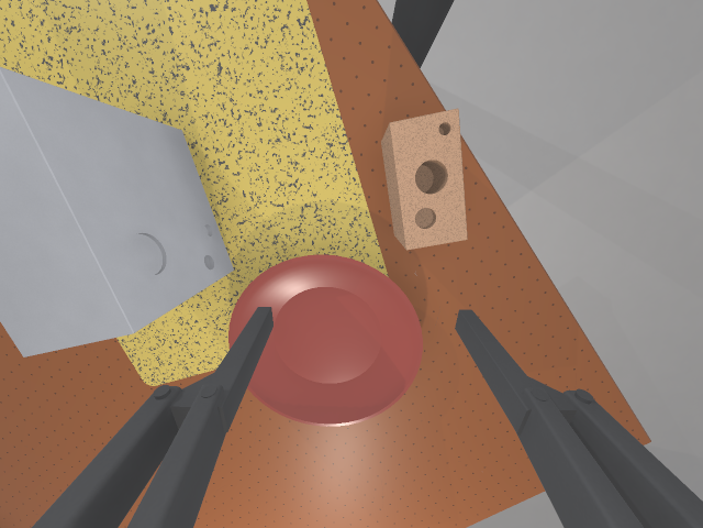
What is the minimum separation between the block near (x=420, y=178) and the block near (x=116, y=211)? About 170 millimetres.
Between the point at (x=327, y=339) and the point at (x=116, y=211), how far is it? About 210 millimetres.
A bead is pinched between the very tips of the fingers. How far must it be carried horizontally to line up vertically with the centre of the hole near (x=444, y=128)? About 117 millimetres.
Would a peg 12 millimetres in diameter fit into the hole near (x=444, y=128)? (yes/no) No.
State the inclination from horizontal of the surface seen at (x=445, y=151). About 0 degrees.
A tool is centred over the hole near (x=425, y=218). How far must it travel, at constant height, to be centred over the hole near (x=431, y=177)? About 28 millimetres.
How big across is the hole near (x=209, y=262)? About 14 millimetres.
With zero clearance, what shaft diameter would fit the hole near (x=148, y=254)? About 29 millimetres.
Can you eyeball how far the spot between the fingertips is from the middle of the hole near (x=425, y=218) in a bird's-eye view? About 64 millimetres.
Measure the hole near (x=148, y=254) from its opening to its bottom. About 3 millimetres.
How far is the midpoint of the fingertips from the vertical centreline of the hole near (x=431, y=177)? About 87 millimetres.
